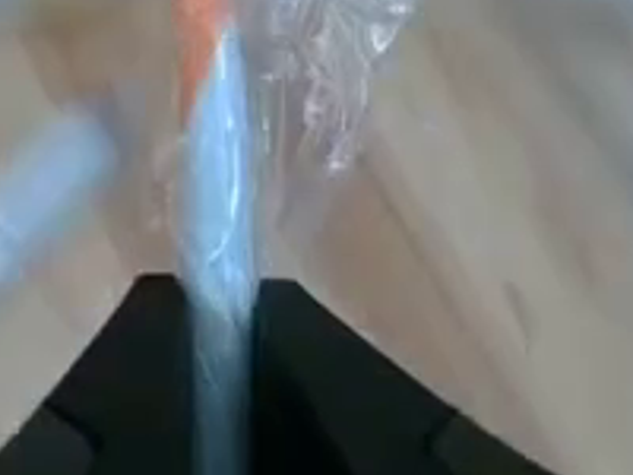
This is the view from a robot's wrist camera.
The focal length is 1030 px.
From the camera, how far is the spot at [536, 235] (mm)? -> Roughly 299 mm
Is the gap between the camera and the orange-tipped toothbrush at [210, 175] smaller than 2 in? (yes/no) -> No
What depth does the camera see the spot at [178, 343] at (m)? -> Roughly 0.089 m
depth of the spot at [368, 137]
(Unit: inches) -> Roughly 11.7 in
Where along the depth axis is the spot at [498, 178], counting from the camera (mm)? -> Roughly 304 mm
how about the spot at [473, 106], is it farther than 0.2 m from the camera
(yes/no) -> Yes
